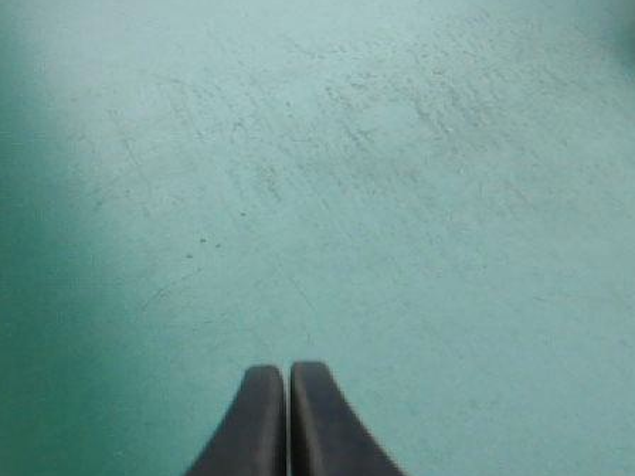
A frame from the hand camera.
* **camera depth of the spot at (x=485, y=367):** 12.5 in
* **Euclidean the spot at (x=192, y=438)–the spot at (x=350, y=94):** 11.1 in
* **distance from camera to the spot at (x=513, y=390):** 12.2 in
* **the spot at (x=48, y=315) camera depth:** 14.1 in
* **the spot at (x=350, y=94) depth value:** 19.6 in
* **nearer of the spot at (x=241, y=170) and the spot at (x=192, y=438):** the spot at (x=192, y=438)
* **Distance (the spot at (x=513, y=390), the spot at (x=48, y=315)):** 9.1 in
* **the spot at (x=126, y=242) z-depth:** 15.6 in
